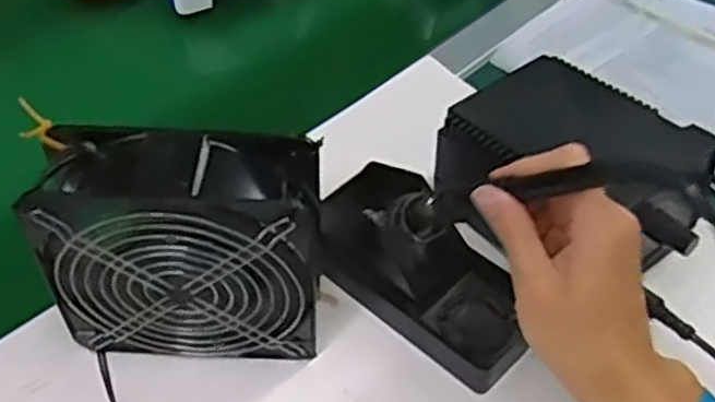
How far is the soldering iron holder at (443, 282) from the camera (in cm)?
49.7
